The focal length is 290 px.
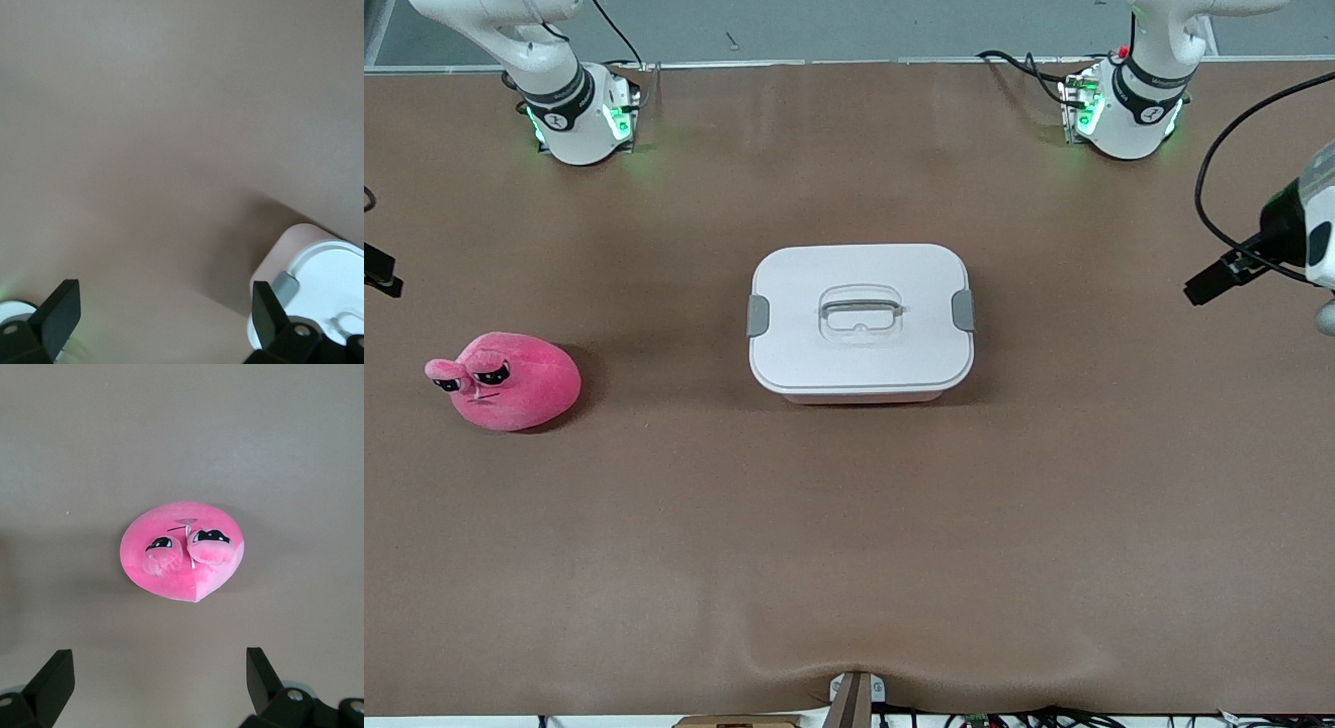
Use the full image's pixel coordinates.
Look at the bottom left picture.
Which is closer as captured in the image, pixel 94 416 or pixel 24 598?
pixel 94 416

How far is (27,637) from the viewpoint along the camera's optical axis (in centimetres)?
56.3

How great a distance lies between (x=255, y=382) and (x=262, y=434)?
8.0 cm

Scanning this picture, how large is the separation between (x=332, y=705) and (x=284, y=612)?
8.70 inches

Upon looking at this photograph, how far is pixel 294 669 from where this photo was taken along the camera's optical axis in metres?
0.559

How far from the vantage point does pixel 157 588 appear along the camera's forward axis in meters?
0.418

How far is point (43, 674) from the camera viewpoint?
0.122 metres

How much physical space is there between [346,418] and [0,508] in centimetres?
60.9

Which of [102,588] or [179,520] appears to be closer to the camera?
[179,520]

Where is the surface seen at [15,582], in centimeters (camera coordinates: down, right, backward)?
(6.7, -31.1, -54.3)

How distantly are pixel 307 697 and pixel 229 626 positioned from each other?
458 millimetres

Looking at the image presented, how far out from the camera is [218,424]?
0.480m

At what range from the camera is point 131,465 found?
497 mm

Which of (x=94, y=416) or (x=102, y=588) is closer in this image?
(x=94, y=416)

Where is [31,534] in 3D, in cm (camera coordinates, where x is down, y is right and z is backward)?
(-2.0, -27.0, -52.5)

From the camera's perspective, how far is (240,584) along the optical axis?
1.742ft

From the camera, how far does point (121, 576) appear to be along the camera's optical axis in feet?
1.755
